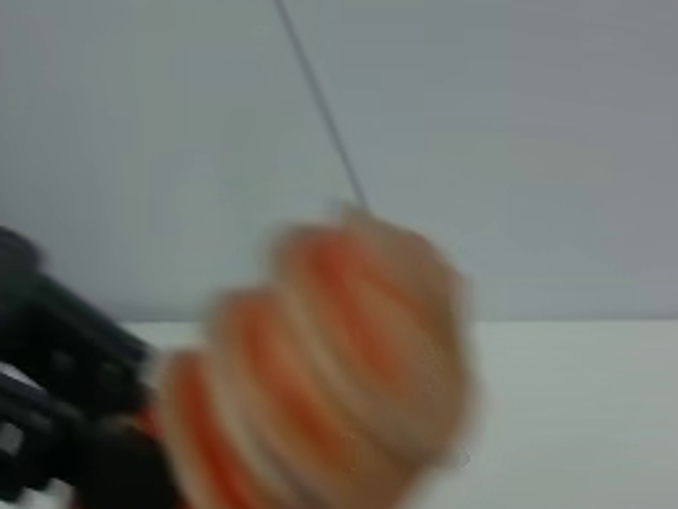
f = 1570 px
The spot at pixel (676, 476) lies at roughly 513 millimeters from the camera.
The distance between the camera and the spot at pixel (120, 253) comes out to 887 millimeters.
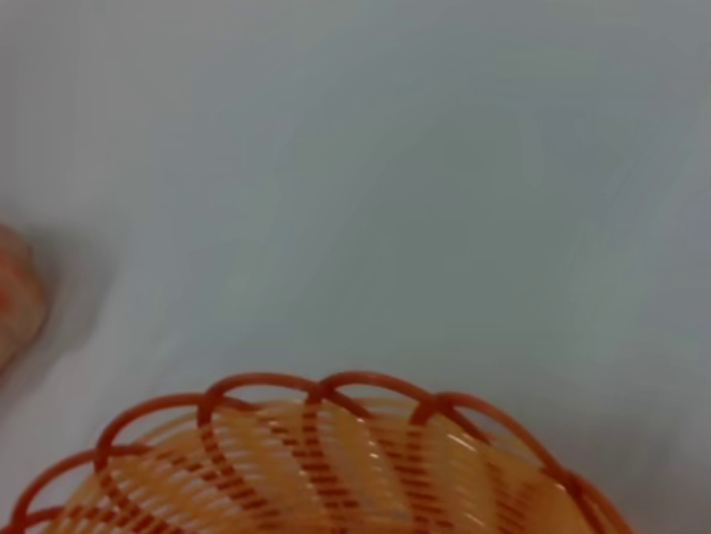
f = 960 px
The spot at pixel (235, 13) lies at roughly 383 millimeters from the camera.
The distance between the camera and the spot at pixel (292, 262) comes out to 316 millimeters.
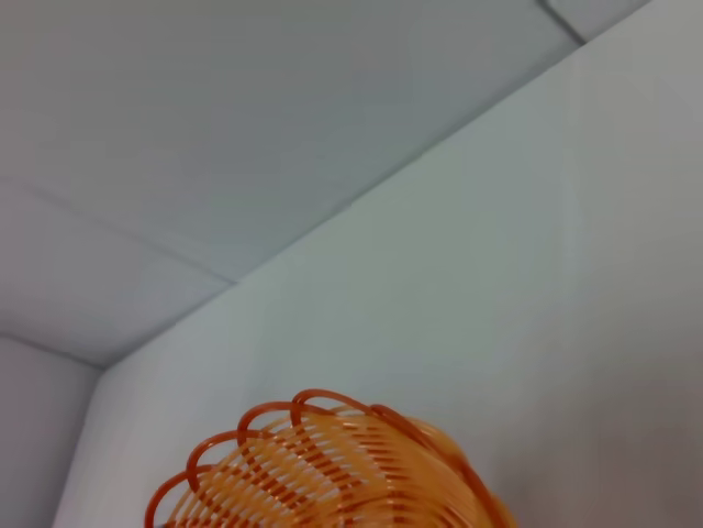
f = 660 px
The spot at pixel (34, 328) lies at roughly 864 millimeters from the camera.
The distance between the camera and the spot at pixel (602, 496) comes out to 265 millimeters.
